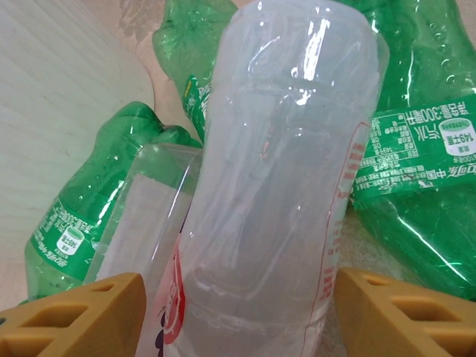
**Question:** Which way should the wrist shift in the image, right or left, to go from hovering above the red label seen at (175,304) to hovering above the green bottle seen at (60,247)?
**Answer:** left

**Question:** Suppose the image were accidentally flipped horizontally. Would the green label seen at (422,146) then show up to the left or right of the green bottle seen at (60,247)?
**Answer:** left

**Question:** Measured horizontally, which is nearer the left border of the photo: the red label seen at (175,304) or the green label seen at (422,146)?
**Answer:** the red label

**Question:** To make the green label seen at (422,146) as far from the camera as the green bottle seen at (60,247), which way would the green label seen at (422,146) need to move, away from the camera or toward the camera?
**Answer:** away from the camera

**Question:** With only the camera's flash as light, would the green label seen at (422,146) receive more flash light than the green bottle seen at (60,247)?
**Answer:** yes

